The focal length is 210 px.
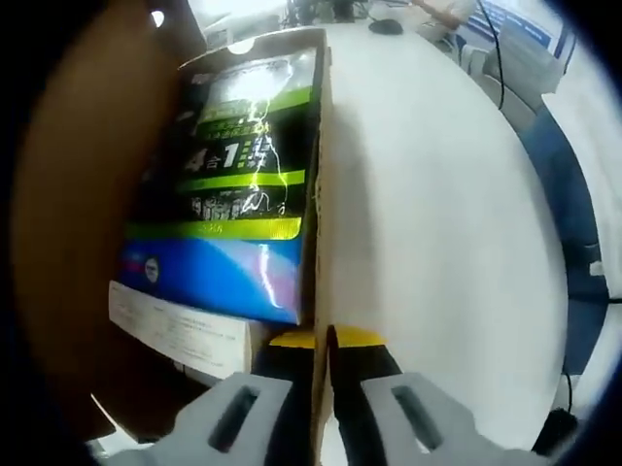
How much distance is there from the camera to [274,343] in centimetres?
8.0

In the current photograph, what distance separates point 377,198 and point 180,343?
150mm

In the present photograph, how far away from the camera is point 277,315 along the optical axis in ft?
0.25

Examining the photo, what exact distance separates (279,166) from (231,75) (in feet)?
0.40

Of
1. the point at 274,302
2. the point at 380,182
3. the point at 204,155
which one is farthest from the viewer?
the point at 380,182

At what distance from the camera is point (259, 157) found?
0.09 meters

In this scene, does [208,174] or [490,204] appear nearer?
[208,174]

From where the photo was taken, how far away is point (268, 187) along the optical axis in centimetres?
8.7

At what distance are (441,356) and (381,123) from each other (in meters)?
0.20

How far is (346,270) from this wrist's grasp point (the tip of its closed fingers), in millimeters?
35

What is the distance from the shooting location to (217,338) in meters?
0.06

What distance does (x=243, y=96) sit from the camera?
113 mm

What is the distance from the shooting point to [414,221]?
137mm

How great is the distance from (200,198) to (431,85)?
0.30m

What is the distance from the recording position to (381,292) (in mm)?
125

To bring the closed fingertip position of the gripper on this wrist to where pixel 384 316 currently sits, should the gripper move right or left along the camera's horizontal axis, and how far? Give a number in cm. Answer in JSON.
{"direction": "right", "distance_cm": 4.3}

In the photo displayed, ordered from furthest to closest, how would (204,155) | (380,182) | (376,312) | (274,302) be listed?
(380,182), (376,312), (204,155), (274,302)

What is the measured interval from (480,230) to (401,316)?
0.10m

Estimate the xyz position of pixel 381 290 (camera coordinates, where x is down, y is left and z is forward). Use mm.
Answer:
(36, -39, 125)

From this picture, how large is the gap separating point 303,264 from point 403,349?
92 mm

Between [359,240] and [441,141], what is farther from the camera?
[441,141]

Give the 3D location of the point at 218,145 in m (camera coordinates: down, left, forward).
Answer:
(-0.051, 0.058, 0.098)

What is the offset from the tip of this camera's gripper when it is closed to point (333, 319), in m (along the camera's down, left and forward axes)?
(0.003, -0.011, -0.003)

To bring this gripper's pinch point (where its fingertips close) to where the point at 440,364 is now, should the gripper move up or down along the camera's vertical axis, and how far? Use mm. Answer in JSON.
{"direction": "down", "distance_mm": 39}

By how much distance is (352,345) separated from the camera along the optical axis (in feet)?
0.28

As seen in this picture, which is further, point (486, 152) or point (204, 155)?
point (486, 152)

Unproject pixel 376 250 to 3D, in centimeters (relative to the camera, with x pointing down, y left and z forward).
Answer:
(1.0, -3.7, 13.4)
